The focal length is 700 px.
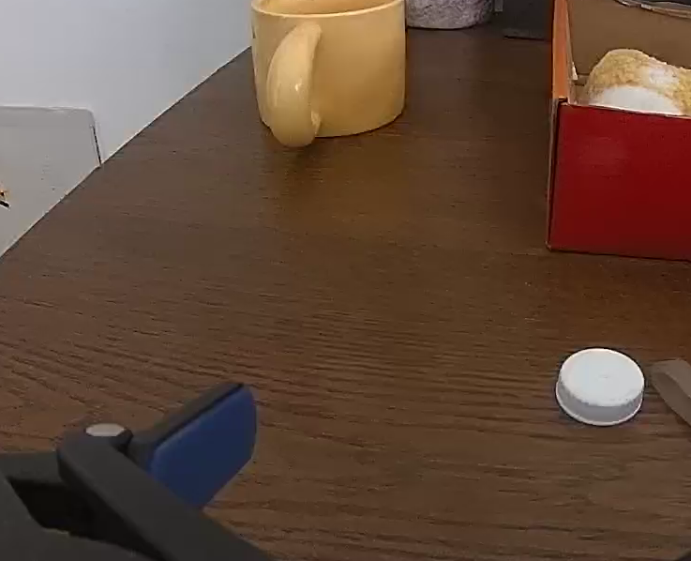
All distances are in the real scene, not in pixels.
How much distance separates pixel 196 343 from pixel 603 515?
161 mm

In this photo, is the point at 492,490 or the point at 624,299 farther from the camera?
the point at 624,299

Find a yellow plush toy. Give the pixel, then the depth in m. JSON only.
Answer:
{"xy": [666, 82], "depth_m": 0.327}

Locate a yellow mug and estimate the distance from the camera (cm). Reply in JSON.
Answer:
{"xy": [323, 71], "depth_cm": 38.7}

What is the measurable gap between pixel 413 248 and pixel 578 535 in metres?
0.16

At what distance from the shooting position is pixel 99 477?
0.09 metres

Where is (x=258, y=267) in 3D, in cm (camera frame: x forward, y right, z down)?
(31.0, -3.9, -0.5)

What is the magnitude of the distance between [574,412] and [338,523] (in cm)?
8.5

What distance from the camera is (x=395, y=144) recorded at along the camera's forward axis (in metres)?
0.41

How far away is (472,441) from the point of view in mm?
219

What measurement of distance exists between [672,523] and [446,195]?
0.21m

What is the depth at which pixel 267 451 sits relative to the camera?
0.22 metres

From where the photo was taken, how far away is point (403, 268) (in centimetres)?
30.1

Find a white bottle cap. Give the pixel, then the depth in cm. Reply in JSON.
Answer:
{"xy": [597, 386], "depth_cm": 21.9}

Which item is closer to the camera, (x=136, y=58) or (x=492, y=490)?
(x=492, y=490)

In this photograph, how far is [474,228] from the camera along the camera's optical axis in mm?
324

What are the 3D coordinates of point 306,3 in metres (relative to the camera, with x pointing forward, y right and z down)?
(0.440, -0.031, -0.182)

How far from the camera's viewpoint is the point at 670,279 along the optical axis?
0.908 feet

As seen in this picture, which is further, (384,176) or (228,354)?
(384,176)

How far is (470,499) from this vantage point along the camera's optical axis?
201 millimetres
